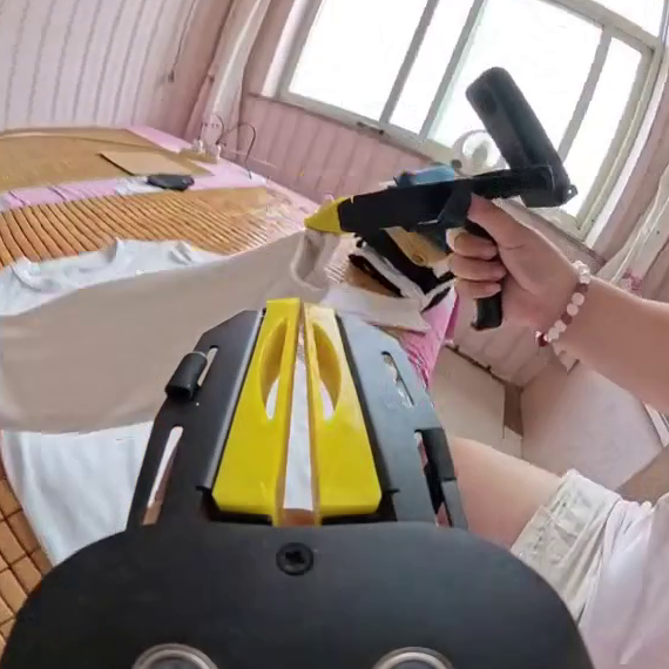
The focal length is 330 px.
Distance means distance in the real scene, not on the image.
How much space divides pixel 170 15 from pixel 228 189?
4.628 feet

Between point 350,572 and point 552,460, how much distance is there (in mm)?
1565

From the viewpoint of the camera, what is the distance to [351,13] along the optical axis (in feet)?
4.857

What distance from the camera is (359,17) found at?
1476 millimetres

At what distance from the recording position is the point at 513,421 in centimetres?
161.9

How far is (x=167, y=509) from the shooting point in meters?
0.057

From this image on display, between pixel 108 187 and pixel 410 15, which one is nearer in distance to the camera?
pixel 108 187

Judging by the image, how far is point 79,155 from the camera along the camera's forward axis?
0.896 metres

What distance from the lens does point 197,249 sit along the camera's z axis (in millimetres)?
697

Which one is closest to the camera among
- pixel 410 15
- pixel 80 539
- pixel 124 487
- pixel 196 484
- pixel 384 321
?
pixel 196 484

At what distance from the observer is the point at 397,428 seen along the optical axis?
0.079m

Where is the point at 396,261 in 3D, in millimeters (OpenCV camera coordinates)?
(170, -197, 878)

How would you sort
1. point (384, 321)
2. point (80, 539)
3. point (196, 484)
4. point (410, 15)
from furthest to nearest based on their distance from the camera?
point (410, 15) > point (384, 321) > point (80, 539) > point (196, 484)

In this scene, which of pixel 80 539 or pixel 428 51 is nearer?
pixel 80 539

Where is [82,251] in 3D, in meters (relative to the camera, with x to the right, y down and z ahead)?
(-0.501, -0.155, 0.522)

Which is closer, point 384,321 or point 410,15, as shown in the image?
point 384,321

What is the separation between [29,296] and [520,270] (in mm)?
645

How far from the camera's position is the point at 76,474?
25.5 centimetres

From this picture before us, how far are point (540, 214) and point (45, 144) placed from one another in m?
2.374

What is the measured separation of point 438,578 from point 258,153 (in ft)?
7.571

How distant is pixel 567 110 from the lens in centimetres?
128.7

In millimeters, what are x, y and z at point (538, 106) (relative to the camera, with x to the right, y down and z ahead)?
(1168, -1216, 1352)

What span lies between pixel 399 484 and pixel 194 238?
803mm
